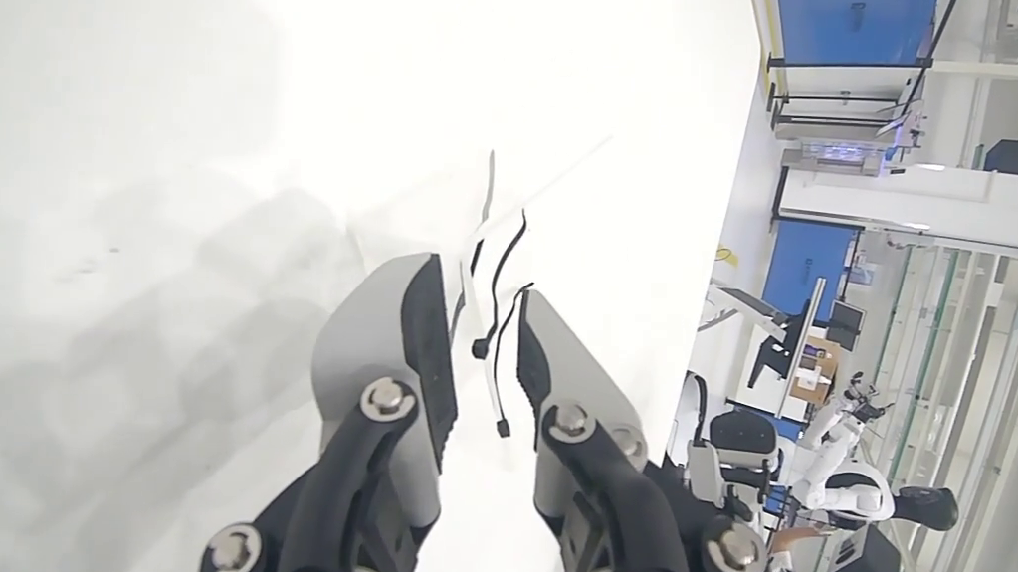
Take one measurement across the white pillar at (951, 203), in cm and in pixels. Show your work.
Actual size ≈ 62.7 cm
Endpoints: (944, 245), (957, 168)
Apparent size = sqrt((957 - 944)^2 + (245 - 168)^2) = 78 px
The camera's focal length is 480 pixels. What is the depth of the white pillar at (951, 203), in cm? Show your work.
Distance from the camera = focal length * actual size / apparent size = 480 * 62.7 / 78 = 385.8 cm
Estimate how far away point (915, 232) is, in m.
3.82
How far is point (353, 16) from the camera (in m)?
0.13
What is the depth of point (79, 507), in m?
0.10
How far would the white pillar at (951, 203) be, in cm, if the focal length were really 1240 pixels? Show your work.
Distance from the camera = focal length * actual size / apparent size = 1240 * 62.7 / 78 = 996.8 cm
